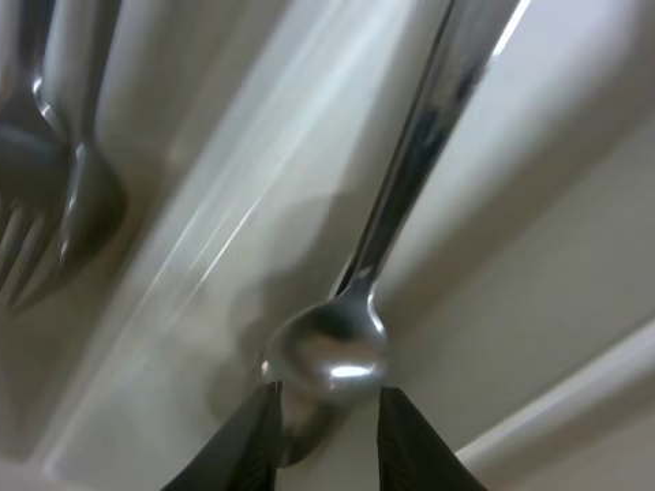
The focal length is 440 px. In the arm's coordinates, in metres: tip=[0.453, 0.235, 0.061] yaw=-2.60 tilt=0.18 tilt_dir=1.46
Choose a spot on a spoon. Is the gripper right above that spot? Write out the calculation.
Spoon: at (326, 347)
Going straight down, the gripper lands at: (346, 250)
Gap right in the image ≈ -0.003 m
Gap up in the image ≈ -0.025 m
Image right, in the arm's axes = (cos(yaw), sin(yaw)) = (cos(-2.60), sin(-2.60)) = (-0.857, -0.516)
Image up, in the arm's axes = (-sin(yaw), cos(yaw)) = (0.516, -0.857)
Move = gap right · image right + gap up · image up = -0.003 · (-0.857, -0.516) + (-0.025) · (0.516, -0.857) = (-0.010, 0.023) m
Target = tip + move = (0.453, 0.235) + (-0.010, 0.023) = (0.443, 0.258) m
Distance to move = √((-0.010)² + 0.023²) = 0.025 m
Lined up (within 0.02 m)? 0.025 ≥ 0.02, so no
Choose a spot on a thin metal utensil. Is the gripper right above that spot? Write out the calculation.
Thin metal utensil: at (23, 179)
Going straight down, the gripper lands at: (346, 250)
Gap right in the image ≈ -0.098 m
Gap up in the image ≈ 0.025 m
Image right, in the arm's axes = (cos(yaw), sin(yaw)) = (cos(-2.60), sin(-2.60)) = (-0.857, -0.516)
Image up, in the arm's axes = (-sin(yaw), cos(yaw)) = (0.516, -0.857)
Move = gap right · image right + gap up · image up = -0.098 · (-0.857, -0.516) + 0.025 · (0.516, -0.857) = (0.097, 0.029) m
Target = tip + move = (0.453, 0.235) + (0.097, 0.029) = (0.550, 0.264) m
Distance to move = √(0.097² + 0.029²) = 0.101 m
Lined up (within 0.02 m)? 0.101 ≥ 0.02, so no
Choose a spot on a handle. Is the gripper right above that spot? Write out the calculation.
Handle: at (479, 22)
Going straight down, the gripper lands at: (346, 250)
Gap right in the image ≈ 0.031 m
Gap up in the image ≈ 0.069 m
Image right, in the arm's axes = (cos(yaw), sin(yaw)) = (cos(-2.60), sin(-2.60)) = (-0.857, -0.516)
Image up, in the arm's axes = (-sin(yaw), cos(yaw)) = (0.516, -0.857)
Move = gap right · image right + gap up · image up = 0.031 · (-0.857, -0.516) + 0.069 · (0.516, -0.857) = (0.009, -0.075) m
Target = tip + move = (0.453, 0.235) + (0.009, -0.075) = (0.462, 0.160) m
Distance to move = √(0.009² + (-0.075)²) = 0.076 m
Lined up (within 0.02 m)? 0.076 ≥ 0.02, so no
